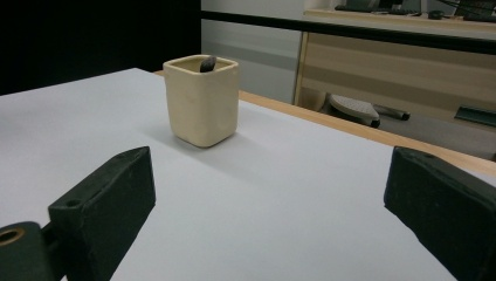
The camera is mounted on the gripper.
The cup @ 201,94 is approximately 95 mm in width.
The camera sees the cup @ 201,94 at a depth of 304 mm.
